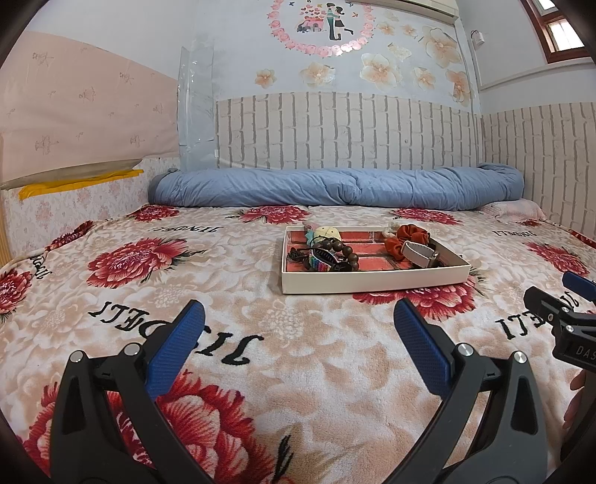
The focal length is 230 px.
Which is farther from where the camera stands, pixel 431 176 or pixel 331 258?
pixel 431 176

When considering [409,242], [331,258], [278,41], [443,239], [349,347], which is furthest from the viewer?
[278,41]

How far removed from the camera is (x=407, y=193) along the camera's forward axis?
0.901 meters

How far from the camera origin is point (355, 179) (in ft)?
3.178

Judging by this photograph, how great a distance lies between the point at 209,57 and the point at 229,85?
0.299 metres

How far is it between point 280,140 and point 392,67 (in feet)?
2.950

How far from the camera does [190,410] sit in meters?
0.133

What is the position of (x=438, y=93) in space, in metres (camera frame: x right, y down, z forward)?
(0.933, -0.955, 1.093)

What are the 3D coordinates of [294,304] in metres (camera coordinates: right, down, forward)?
(-0.005, 0.092, 0.305)

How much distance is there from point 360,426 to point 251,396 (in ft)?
0.310

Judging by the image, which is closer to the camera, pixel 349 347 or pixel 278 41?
pixel 349 347

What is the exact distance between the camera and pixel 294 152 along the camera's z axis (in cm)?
131.2

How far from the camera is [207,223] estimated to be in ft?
2.349

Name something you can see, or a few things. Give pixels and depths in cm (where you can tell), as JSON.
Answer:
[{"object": "striped multicolour band", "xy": [317, 263]}, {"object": "blanket", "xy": [260, 372], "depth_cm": 19.2}]

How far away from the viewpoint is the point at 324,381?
180 mm

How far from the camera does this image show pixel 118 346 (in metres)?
0.187

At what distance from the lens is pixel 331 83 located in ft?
3.803

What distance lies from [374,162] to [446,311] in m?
1.198
